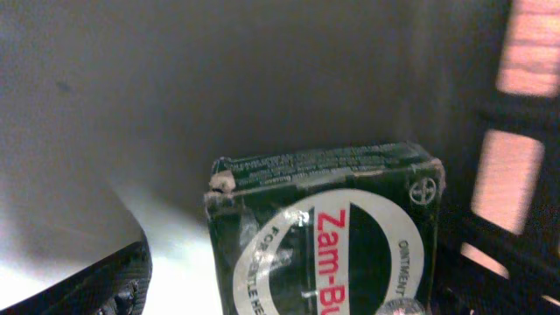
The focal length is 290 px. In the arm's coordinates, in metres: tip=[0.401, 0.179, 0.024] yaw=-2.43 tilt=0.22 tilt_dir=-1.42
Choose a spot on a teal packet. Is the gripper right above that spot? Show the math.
Teal packet: at (321, 213)
Going straight down, the gripper lands at: (278, 258)
Gap right in the picture ≈ 0.011 m
Gap up in the picture ≈ 0.022 m
Picture right, in the arm's axes = (cos(yaw), sin(yaw)) = (cos(-2.43), sin(-2.43)) = (-0.757, -0.653)
Picture up, in the arm's axes = (-sin(yaw), cos(yaw)) = (0.653, -0.757)
Move = gap right × picture right + gap up × picture up = 0.011 × (-0.757, -0.653) + 0.022 × (0.653, -0.757) = (0.006, -0.024) m
Target = tip + move = (0.401, 0.179) + (0.006, -0.024) = (0.407, 0.155) m
Distance to move = √(0.006² + (-0.024)²) = 0.025 m
Lined up (within 0.02 m)? 0.025 ≥ 0.02, so no
